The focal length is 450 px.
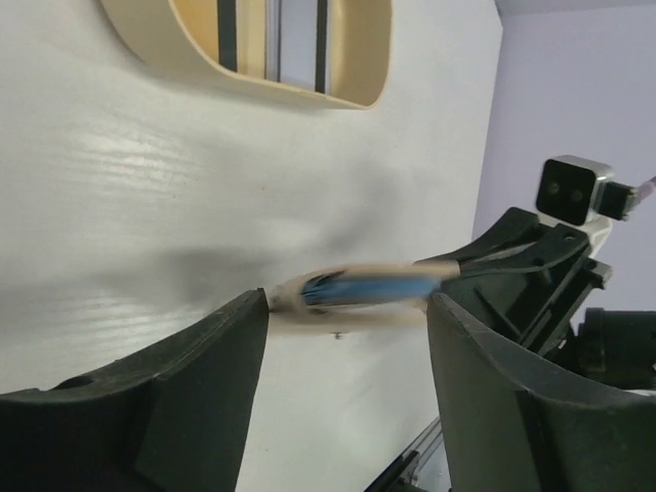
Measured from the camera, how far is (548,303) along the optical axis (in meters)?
0.262

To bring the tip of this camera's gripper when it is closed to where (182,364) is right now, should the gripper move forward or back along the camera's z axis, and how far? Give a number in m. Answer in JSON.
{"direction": "back", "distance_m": 0.062}

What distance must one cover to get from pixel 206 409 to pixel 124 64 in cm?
15.7

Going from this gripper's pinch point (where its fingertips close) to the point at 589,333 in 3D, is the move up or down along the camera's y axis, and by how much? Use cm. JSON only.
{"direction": "down", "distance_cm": 4.5}

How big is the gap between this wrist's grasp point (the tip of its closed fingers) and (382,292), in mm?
44

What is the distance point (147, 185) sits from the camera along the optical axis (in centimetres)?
20.9

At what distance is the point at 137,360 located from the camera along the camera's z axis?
90 mm

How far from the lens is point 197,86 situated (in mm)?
225

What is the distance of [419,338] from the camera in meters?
0.603

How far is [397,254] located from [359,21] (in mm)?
249

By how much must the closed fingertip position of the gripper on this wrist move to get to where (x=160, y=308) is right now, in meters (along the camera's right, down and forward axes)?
(-0.089, 0.012, 0.075)

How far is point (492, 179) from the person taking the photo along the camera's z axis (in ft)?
2.628

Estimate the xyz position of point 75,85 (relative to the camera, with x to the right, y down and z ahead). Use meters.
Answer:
(-0.095, -0.061, 0.176)

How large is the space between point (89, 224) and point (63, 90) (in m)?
0.052

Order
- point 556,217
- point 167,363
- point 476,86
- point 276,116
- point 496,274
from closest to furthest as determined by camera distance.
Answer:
1. point 167,363
2. point 496,274
3. point 276,116
4. point 556,217
5. point 476,86

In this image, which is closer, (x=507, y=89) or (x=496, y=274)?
(x=496, y=274)

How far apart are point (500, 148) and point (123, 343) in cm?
75.1

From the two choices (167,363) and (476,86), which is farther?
(476,86)

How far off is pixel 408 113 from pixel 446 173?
0.170m

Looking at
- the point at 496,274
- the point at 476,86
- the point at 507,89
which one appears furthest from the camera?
the point at 507,89

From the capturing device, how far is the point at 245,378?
124mm

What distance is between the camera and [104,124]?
188mm

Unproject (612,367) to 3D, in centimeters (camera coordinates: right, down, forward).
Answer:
(19.7, 8.4, 29.0)

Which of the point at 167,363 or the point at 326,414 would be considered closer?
the point at 167,363

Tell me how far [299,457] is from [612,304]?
59.9 centimetres

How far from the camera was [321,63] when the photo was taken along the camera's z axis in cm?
29.3

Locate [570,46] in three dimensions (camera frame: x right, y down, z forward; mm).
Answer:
(424, -349, 744)
